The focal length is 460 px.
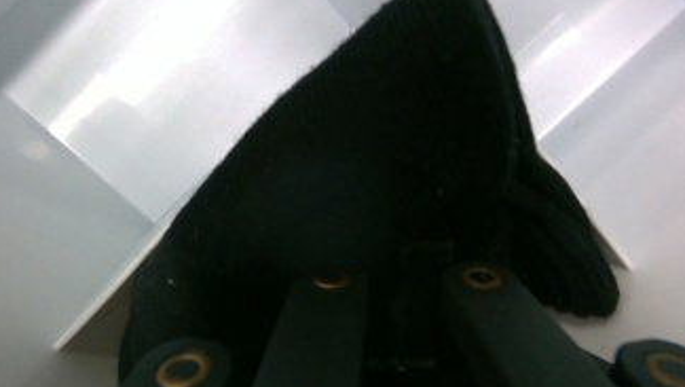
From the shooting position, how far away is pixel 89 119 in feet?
0.352

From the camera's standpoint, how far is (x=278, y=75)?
0.367ft

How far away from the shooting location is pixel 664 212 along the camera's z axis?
0.084 m

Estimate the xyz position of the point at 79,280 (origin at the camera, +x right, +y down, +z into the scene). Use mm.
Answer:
(-48, 16, 83)

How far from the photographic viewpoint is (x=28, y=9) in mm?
99

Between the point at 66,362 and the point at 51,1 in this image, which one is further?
the point at 51,1

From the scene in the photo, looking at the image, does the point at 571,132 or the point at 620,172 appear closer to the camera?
the point at 620,172

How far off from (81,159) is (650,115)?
0.440ft

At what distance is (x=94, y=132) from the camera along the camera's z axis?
0.355 feet

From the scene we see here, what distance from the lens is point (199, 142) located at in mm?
113

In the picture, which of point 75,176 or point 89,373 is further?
point 75,176

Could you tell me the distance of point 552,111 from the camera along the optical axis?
0.124 meters

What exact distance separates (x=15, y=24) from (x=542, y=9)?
0.126 m

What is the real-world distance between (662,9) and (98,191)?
152mm

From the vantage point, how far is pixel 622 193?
92 mm

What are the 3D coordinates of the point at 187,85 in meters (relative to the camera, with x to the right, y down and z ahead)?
(-0.038, -0.026, 0.109)

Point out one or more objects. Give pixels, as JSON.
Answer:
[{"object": "black cloth", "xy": [385, 166]}]
